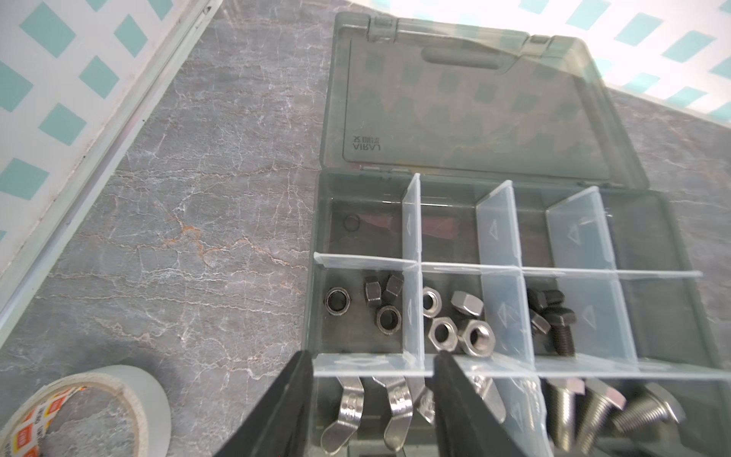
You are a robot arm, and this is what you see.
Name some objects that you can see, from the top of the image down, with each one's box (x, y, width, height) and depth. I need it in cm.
1. clear plastic organizer box: [303, 13, 428, 444], 26.5 cm
2. dark metal nut: [382, 274, 22, 30], 20.6 cm
3. dark metal nut: [364, 276, 17, 31], 20.2 cm
4. dark metal nut: [323, 287, 28, 29], 21.5 cm
5. black hex bolt: [542, 289, 23, 18], 22.0 cm
6. dark metal nut: [375, 305, 27, 30], 21.6 cm
7. black hex bolt: [542, 306, 35, 50], 20.7 cm
8. dark metal nut: [529, 310, 22, 25], 20.5 cm
9. silver hex bolt: [547, 378, 38, 74], 19.6 cm
10. silver hex bolt: [575, 379, 51, 76], 19.5 cm
11. silver hex bolt: [611, 382, 75, 52], 19.9 cm

